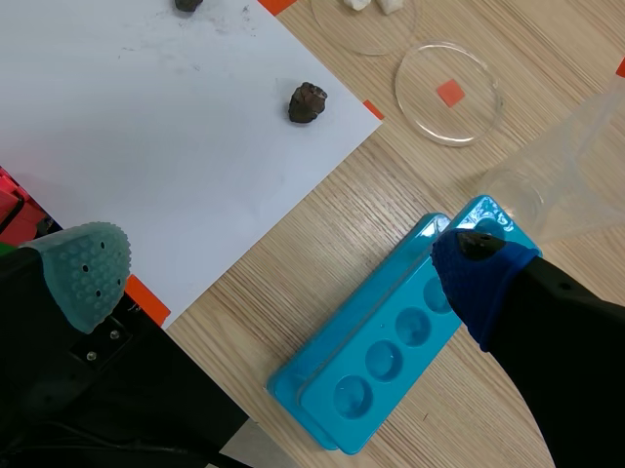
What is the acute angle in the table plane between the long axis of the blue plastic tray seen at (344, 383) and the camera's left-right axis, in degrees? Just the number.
46

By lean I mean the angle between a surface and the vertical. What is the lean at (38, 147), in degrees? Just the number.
89

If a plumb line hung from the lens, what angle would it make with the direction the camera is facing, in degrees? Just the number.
16

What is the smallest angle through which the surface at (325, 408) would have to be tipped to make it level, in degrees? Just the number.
5

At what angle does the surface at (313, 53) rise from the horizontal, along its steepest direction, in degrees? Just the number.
0

